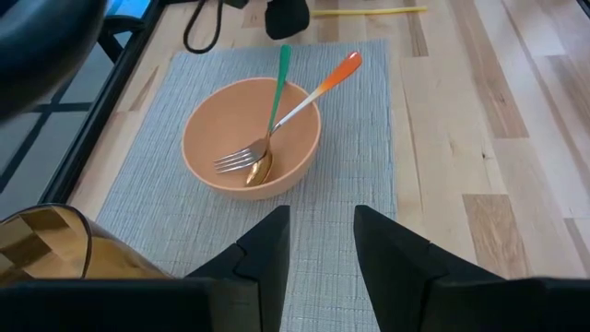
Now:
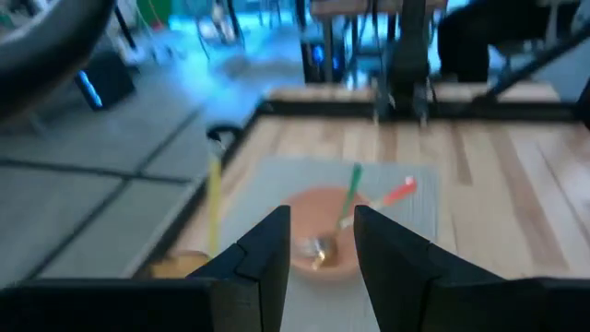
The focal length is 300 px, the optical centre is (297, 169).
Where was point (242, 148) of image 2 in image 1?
[147, 49]
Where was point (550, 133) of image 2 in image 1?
out of view
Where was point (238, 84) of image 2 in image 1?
out of view
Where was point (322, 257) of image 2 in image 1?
[255, 171]
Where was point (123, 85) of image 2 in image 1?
out of view
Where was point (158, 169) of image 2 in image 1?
[78, 96]
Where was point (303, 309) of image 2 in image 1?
[241, 232]
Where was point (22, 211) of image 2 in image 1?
out of view
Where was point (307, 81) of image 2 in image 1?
out of view
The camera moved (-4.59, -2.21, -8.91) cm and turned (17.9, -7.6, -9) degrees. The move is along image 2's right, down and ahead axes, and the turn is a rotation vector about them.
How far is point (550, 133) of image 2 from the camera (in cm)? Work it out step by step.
In image 1: out of view, so can't triangulate
Depth by eye ~ 59.7 cm
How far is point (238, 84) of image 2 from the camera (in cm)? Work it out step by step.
In image 1: out of view, so can't triangulate
Depth by eye ~ 317.4 cm
